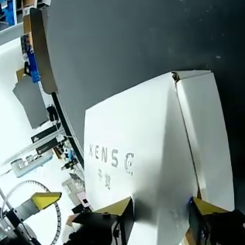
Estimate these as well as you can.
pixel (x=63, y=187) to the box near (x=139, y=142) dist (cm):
345.7
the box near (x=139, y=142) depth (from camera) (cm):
10.7
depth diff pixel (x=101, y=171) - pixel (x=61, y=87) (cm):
-47.8
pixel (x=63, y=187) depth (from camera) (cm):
305.4
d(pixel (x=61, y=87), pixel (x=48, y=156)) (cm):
120.5
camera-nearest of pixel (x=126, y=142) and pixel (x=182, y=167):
pixel (x=182, y=167)
